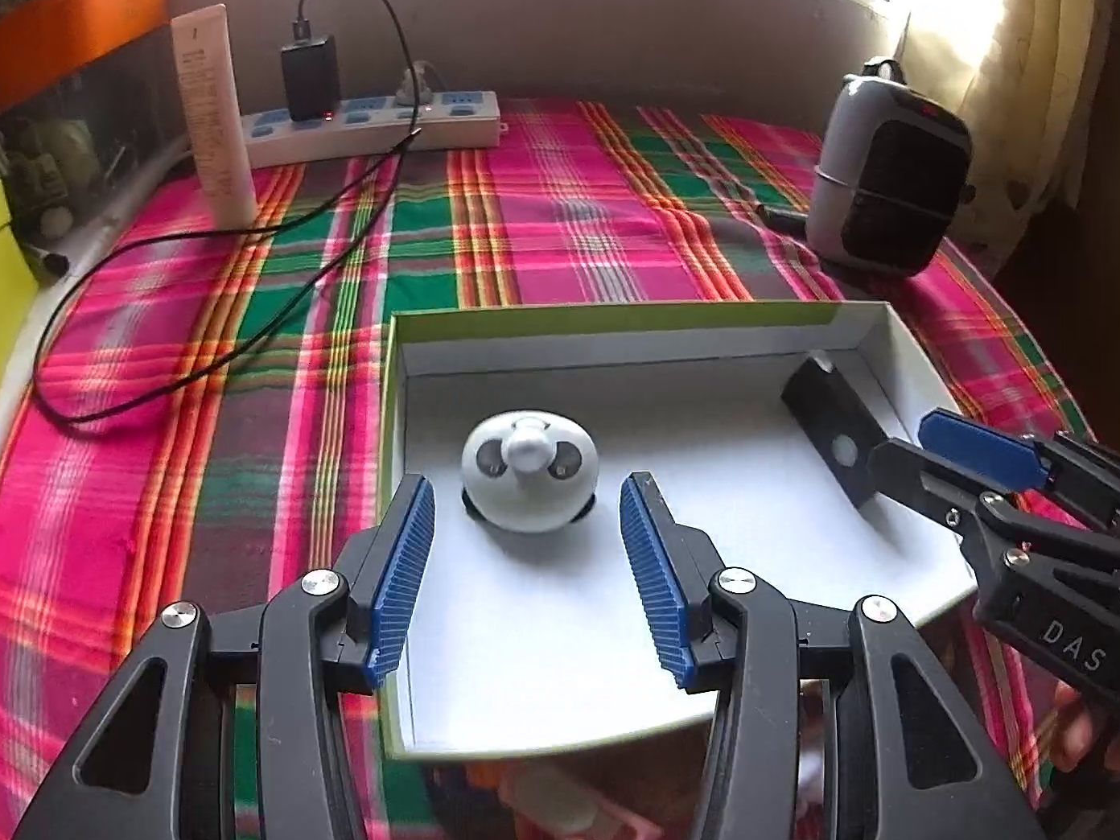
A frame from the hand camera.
<question>If you number the objects in this photo along a horizontal line so that the white bottle at pixel x=202, y=47 gets a larger number than the white rounded gadget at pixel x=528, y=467, do you start counting from the right or left?
(A) left
(B) right</question>
<answer>B</answer>
<question>Which side, left or right, should the arm veer to deliberately nudge the white bottle at pixel x=202, y=47?
(A) right
(B) left</question>
<answer>B</answer>
<question>Scanning upward from the bottom edge of the image, which of the white rounded gadget or the white bottle at pixel x=202, y=47 do you hit first?
(A) the white bottle
(B) the white rounded gadget</question>
<answer>B</answer>
